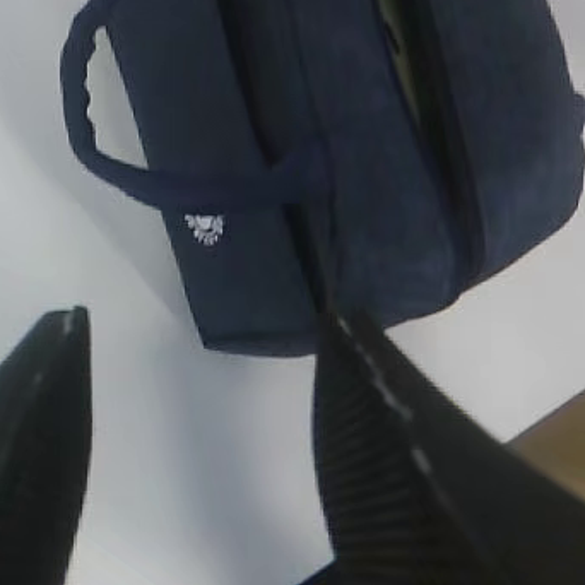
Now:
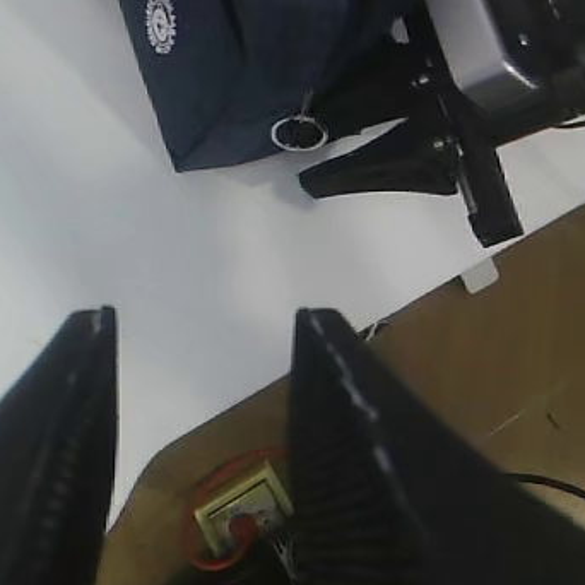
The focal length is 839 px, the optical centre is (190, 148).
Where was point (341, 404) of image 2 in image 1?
on the gripper
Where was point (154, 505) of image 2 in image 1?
hidden
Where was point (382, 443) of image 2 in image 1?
on the gripper
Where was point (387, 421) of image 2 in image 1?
on the gripper
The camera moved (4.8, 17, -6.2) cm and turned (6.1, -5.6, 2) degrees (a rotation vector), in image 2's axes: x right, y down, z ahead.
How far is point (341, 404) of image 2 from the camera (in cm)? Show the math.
Same point in image 1: it moves with the camera, so can't triangulate
Depth ~ 9.0 cm
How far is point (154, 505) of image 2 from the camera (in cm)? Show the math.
Same point in image 1: hidden, so can't triangulate
Depth ~ 120.8 cm
